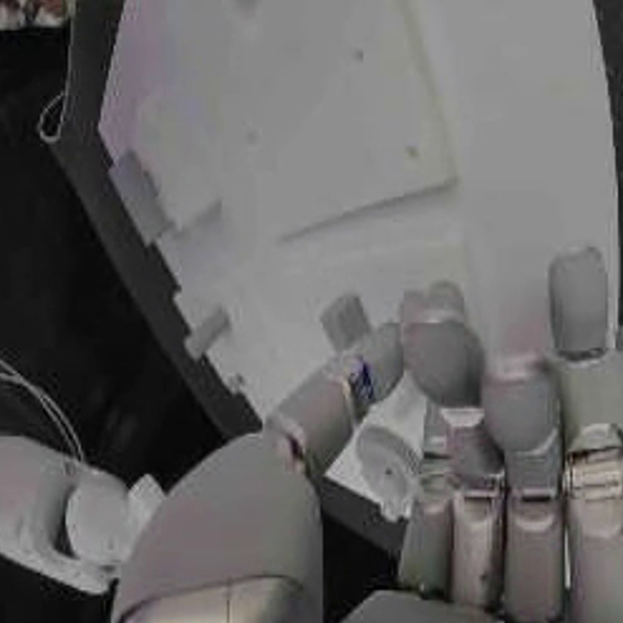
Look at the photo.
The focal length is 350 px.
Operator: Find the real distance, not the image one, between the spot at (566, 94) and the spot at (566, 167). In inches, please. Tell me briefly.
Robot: Roughly 0.7 inches.
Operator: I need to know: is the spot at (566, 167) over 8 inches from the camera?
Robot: No
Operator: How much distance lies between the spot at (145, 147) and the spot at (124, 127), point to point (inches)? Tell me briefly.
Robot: Close to 2.5 inches.
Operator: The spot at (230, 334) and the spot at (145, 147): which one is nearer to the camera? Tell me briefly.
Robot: The spot at (145, 147).
